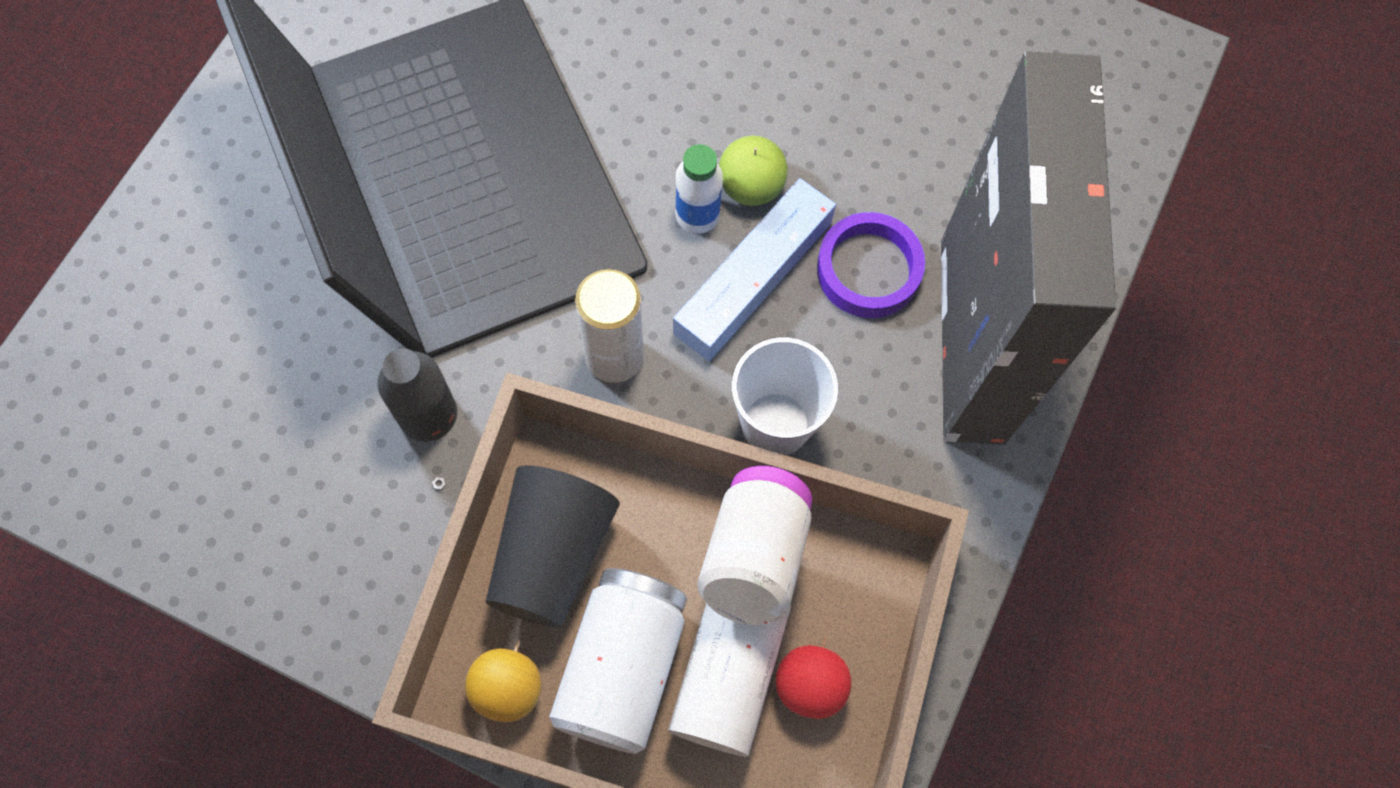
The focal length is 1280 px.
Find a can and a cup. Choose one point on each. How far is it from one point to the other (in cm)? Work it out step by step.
Can: pixel (611, 325), depth ≈ 103.4 cm
Cup: pixel (547, 543), depth ≈ 101.8 cm
Difference across the image ≈ 18.1 cm
Depth difference = 103.4 - 101.8 = 1.6 cm
Distance = sqrt(difference across the image^2 + depth difference^2) = sqrt(18.1^2 + 1.6^2) = 18.2 cm
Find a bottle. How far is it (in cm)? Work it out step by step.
Pixel: (417, 395)
Opposite edges: (388, 408), (445, 380)
Span in pixels = sqrt((445 - 388)^2 + (408 - 380)^2) = 64 px
Real span ≈ 5.2 cm
Distance = focal length * real span / span in pixels = 1280 * 5.2 / 64 = 104.0 cm
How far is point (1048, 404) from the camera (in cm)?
116.0
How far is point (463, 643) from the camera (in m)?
1.074
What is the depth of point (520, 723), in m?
1.053
